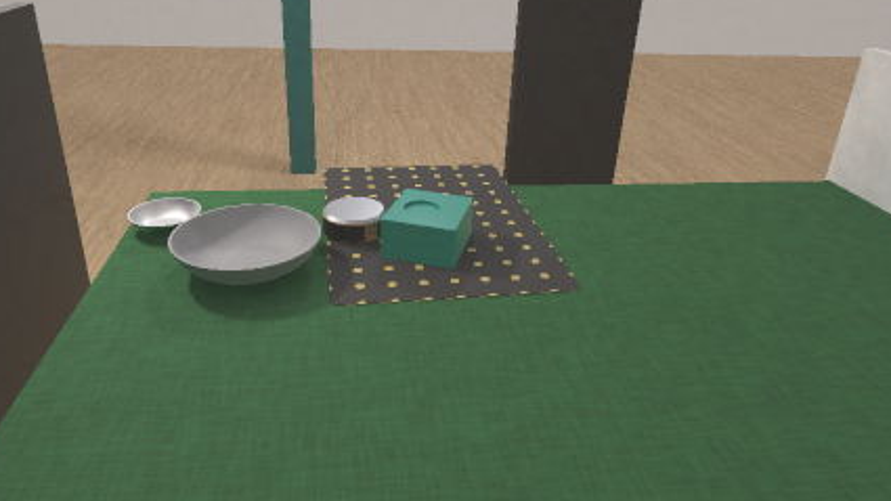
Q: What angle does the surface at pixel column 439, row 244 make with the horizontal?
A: ~90°
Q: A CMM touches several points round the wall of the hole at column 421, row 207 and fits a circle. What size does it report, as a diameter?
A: ~4.7 centimetres
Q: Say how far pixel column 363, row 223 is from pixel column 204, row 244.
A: ~19.7 centimetres
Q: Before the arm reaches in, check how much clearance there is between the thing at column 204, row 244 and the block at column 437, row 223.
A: ~7.3 centimetres
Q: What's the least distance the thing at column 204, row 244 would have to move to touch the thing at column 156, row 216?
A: ~3.6 centimetres
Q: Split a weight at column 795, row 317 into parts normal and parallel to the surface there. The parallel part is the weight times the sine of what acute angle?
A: ~0°
